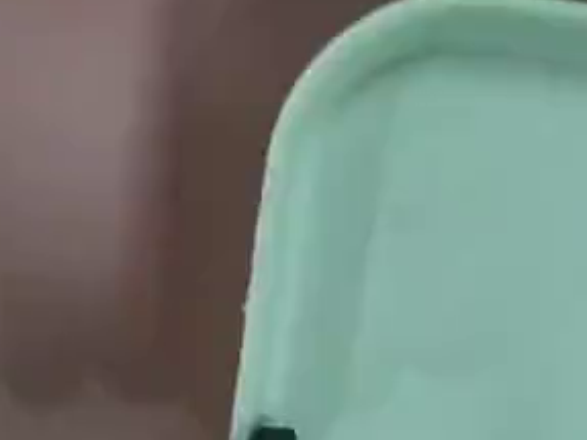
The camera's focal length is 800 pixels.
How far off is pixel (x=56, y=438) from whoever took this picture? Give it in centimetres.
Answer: Approximately 16.2 cm.
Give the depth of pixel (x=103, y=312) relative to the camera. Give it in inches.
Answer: Around 6.2 in.
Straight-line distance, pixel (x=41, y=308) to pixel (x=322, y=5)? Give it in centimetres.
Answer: About 8.0 cm, straight-line.
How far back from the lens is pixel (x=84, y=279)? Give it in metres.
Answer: 0.156 m from the camera.
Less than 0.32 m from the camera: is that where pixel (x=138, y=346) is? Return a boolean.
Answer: True
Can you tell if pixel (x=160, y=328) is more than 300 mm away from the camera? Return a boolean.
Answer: False
